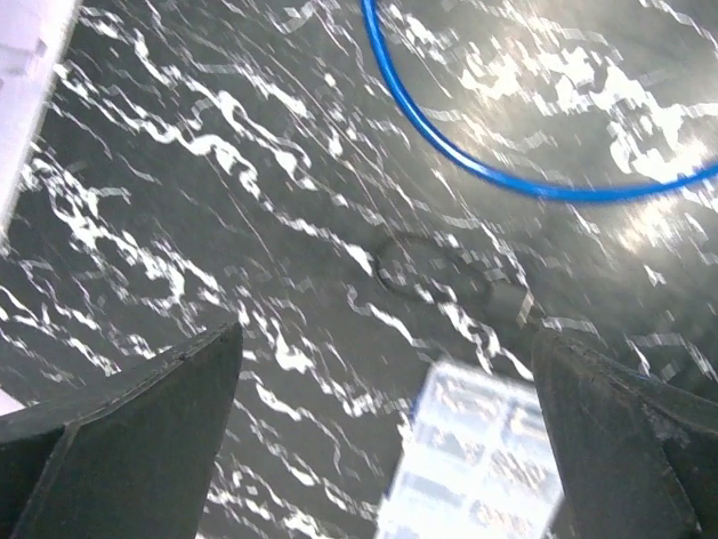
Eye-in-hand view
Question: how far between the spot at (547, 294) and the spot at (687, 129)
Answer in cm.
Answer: Close to 16.3 cm.

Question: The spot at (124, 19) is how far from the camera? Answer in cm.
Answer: The camera is 47.3 cm from the spot at (124, 19).

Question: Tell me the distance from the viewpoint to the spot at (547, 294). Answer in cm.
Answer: Estimated at 40.7 cm.

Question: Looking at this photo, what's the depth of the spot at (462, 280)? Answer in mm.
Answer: 426 mm.

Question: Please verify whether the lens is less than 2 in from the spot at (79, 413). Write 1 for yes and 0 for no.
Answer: 0

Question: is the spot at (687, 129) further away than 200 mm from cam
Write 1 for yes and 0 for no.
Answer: 1

